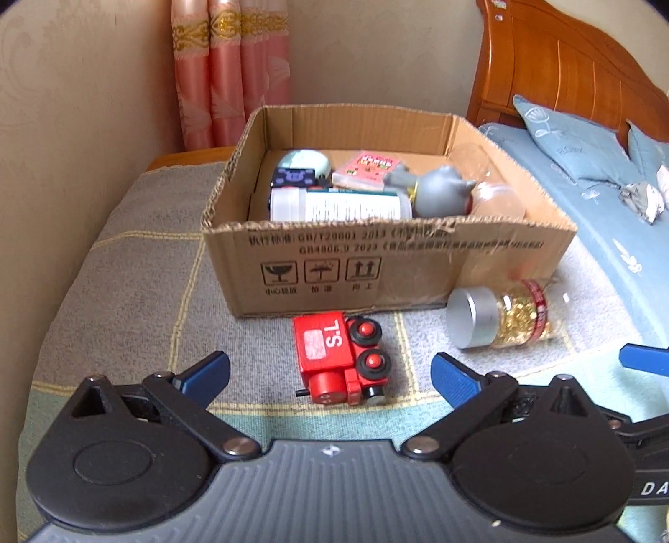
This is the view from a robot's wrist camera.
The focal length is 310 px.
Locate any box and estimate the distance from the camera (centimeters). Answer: (376, 267), 18.3 cm
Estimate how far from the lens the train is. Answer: 16.2 cm
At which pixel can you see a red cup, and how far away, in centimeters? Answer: I don't see the red cup anywhere in the frame.
